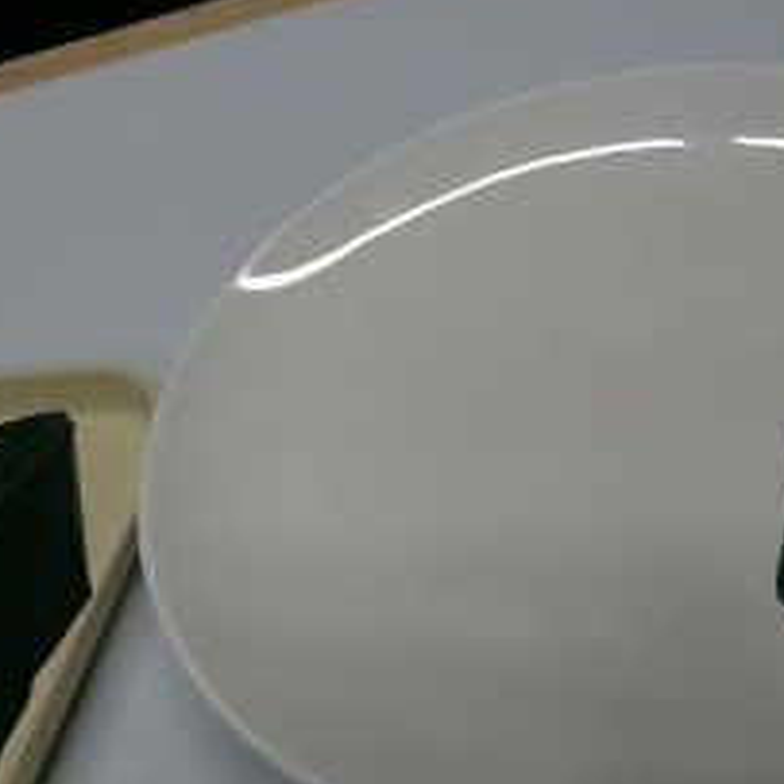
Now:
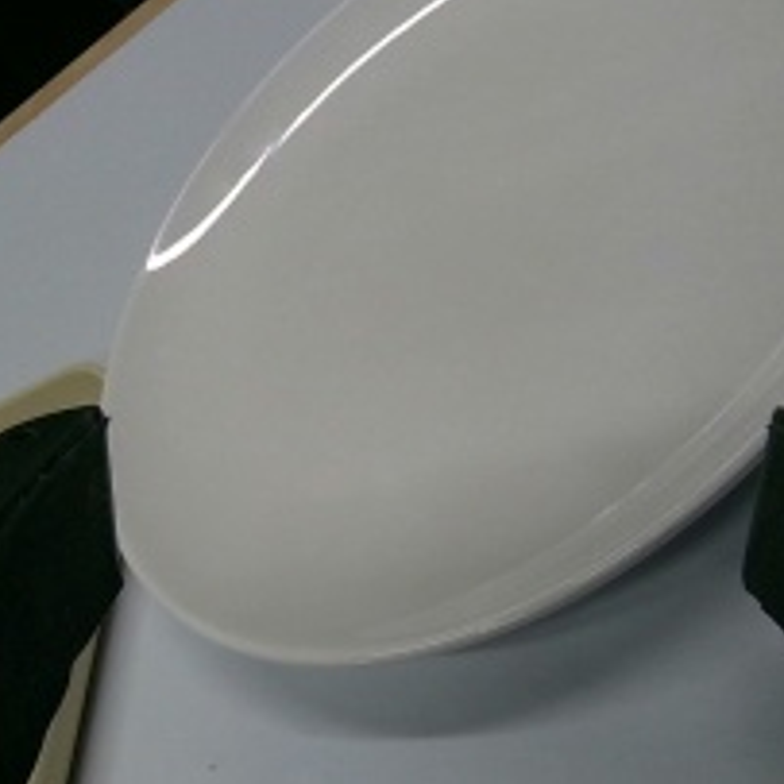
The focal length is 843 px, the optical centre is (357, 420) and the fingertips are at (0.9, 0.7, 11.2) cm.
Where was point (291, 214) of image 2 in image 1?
[408, 285]
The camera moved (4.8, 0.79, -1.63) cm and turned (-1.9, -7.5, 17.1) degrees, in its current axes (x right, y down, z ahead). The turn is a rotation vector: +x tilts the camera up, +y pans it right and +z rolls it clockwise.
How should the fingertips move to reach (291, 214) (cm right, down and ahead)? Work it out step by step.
Same point in image 1: (408, 285)
Lens distortion: small
Without the rotation = (408, 285) rotated by (1.9, 7.5, -17.1) degrees = (472, 229)
Disparity in x = 472 − 291 = 181 px
Pixels from centre = 472 − 357 = 115 px
Depth = (focal length × move right − pixels from centre × move ahead) ÷ disparity = (843 × 4.8 − 115 × (-1.63)) ÷ 181 = (4046.4 − (-187.45)) ÷ 181 = 4233.85 ÷ 181 = 23.4 cm
Right of the camera = (x − centre x) × depth ÷ focal length = (291 − 357) × 23.4 ÷ 843 = -1.8 cm
Down from the camera = (y − centre y) × depth ÷ focal length = (214 − 420) × 23.4 ÷ 843 = -5.7 cm
From the fingertips = (right, down, depth) − fingertips = (-1.8, -5.7, 23.4) − (0.9, 0.7, 11.2) = (-2.7, -6.4, 12.2) cm
Between the fingers? no
